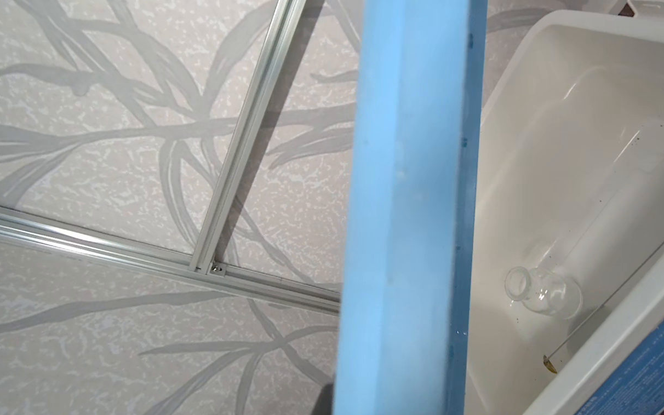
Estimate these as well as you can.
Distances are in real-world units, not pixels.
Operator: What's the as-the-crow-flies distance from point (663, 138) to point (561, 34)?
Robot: 16.5 cm
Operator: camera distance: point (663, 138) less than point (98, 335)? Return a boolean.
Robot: true
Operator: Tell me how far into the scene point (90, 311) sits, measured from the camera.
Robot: 59.6 cm
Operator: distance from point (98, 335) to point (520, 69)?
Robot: 63.8 cm
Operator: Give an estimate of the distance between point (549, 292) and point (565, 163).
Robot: 13.3 cm
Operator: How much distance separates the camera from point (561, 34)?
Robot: 30.0 cm
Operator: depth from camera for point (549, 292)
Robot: 37.2 cm
